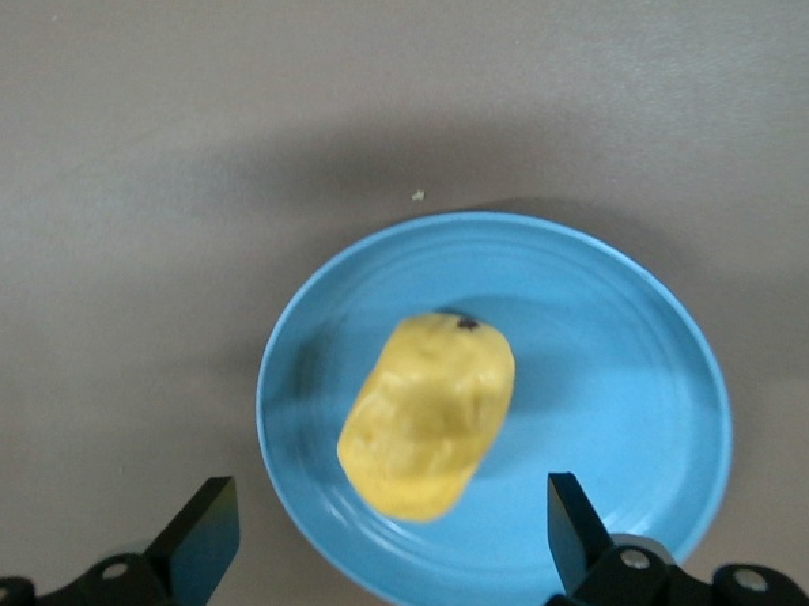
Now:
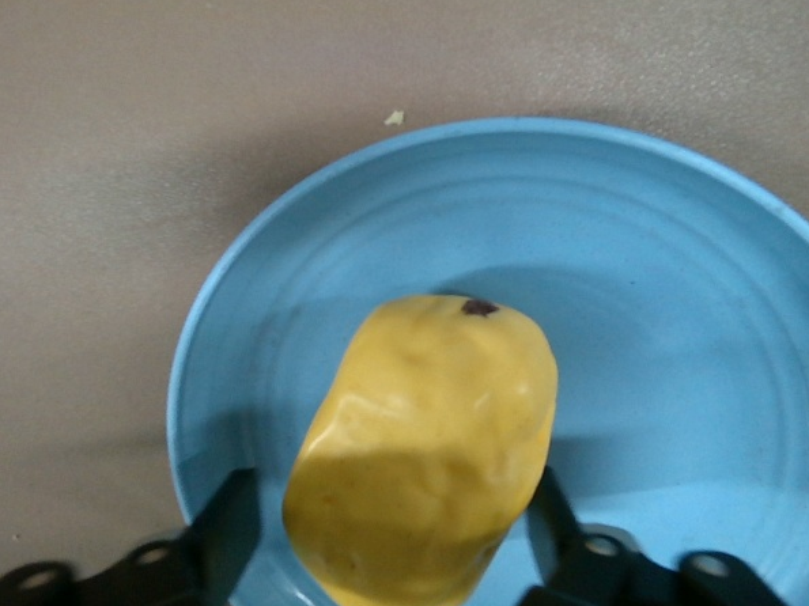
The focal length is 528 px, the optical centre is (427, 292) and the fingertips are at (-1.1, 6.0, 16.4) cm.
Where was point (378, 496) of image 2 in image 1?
[403, 435]
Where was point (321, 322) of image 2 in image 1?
[362, 323]
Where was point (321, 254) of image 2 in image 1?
[365, 282]
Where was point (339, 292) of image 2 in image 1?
[375, 305]
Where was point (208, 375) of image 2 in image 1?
[286, 354]
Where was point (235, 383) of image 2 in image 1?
[302, 361]
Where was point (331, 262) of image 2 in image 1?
[371, 287]
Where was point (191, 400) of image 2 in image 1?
[272, 369]
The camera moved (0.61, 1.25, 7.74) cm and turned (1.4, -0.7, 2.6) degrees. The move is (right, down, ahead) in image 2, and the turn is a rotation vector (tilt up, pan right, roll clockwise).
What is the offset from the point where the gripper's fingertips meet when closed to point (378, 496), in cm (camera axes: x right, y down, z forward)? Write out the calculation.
Same point in image 1: (403, 435)
Lens distortion: small
Corrected for the turn = (403, 435) rotated by (-1.4, 0.7, -2.6) degrees = (416, 450)
Disparity in y = 450 − 496 = -46 px
Pixels from centre = 450 − 292 = 158 px
Depth = (focal length × move down − pixels from centre × move ahead) / disparity = (528 × 1.25 − 158 × 7.74) / (-46) = (660 − 1222.92) / (-46) = -562.92 / (-46) = 12.2 cm
Right of the camera = (x − centre x) × depth / focal length = (378 − 427) × 12.2 / 528 = -1.1 cm
Down from the camera = (y − centre y) × depth / focal length = (496 − 292) × 12.2 / 528 = 4.7 cm
Offset = (right, down, depth) − fingertips = (-1.1, 4.7, 12.2) − (-1.1, 6.0, 16.4) = (0.0, -1.3, -4.2) cm
Between the fingers? maybe
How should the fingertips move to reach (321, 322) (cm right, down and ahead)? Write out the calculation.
Same point in image 1: (362, 323)
Lens distortion: small
Corrected for the turn = (362, 323) rotated by (-1.4, 0.7, -2.6) degrees = (370, 339)
Disparity in x = 370 − 321 = 49 px
Pixels from centre = 370 − 427 = -57 px
Depth = (focal length × move right − pixels from centre × move ahead) / disparity = (528 × 0.61 − (-57) × 7.74) / 49 = (322.08 − (-441.18)) / 49 = 763.26 / 49 = 15.6 cm
Right of the camera = (x − centre x) × depth / focal length = (321 − 427) × 15.6 / 528 = -3.1 cm
Down from the camera = (y − centre y) × depth / focal length = (322 − 292) × 15.6 / 528 = 0.9 cm
Offset = (right, down, depth) − fingertips = (-3.1, 0.9, 15.6) − (-1.1, 6.0, 16.4) = (-2.0, -5.1, -0.8) cm
Between the fingers? no
